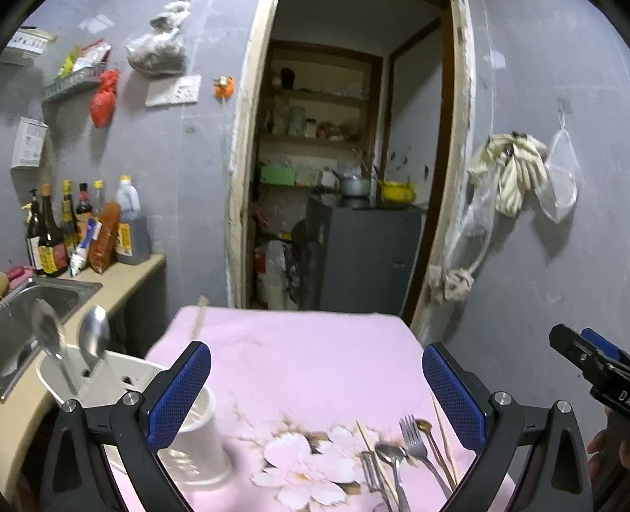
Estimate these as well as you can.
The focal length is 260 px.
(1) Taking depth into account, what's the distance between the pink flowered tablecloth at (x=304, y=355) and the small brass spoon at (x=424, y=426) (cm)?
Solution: 21.3 cm
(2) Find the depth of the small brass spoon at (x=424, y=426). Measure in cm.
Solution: 26.2 cm
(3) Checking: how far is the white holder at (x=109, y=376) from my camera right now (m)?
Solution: 0.169 m
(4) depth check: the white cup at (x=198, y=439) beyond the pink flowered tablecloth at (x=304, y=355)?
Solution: no
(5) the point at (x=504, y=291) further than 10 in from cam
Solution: yes
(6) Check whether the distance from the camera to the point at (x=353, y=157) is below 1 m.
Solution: no
